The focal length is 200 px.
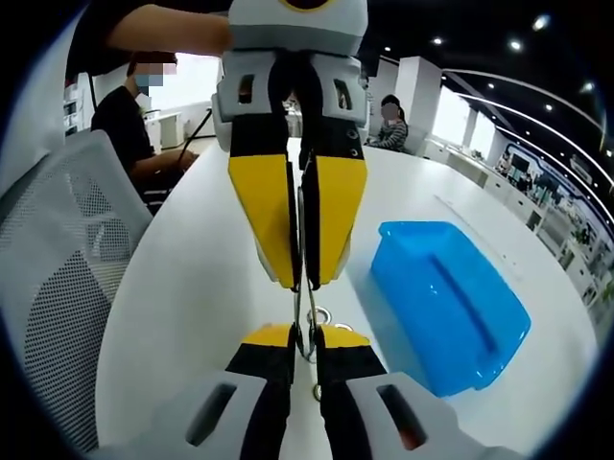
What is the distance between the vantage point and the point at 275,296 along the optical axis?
0.164m

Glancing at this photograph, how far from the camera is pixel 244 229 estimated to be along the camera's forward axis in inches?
9.10

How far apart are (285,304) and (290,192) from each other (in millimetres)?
117

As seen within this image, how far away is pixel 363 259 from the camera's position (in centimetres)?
21.5

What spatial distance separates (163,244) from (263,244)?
0.639 ft

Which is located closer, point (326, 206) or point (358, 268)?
point (326, 206)

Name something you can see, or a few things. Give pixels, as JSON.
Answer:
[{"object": "thin metal tweezers", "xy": [313, 309]}]

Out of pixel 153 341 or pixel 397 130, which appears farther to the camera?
pixel 397 130

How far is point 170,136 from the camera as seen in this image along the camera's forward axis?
9.631ft

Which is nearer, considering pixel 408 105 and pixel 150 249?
pixel 150 249

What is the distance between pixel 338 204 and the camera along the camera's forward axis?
7.0 cm

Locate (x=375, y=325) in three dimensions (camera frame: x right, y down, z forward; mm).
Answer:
(57, 77, 151)

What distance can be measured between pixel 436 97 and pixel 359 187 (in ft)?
15.950

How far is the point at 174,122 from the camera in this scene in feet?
9.207

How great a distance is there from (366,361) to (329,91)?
12.1cm

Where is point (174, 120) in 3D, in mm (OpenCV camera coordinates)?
(-2547, -2169, 2785)

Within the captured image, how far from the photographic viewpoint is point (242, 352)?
0.231 ft

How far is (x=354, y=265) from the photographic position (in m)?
0.205
